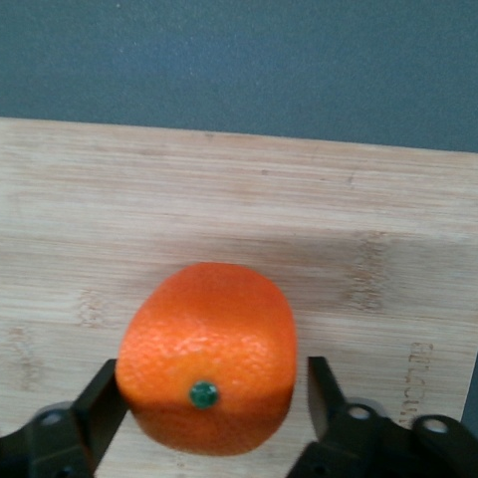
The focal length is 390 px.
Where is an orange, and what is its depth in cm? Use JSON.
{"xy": [210, 339], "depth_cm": 12.0}
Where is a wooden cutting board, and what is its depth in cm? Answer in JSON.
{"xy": [220, 200], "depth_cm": 16.4}
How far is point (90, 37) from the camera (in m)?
0.162
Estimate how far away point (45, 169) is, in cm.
16.4
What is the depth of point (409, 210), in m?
0.161
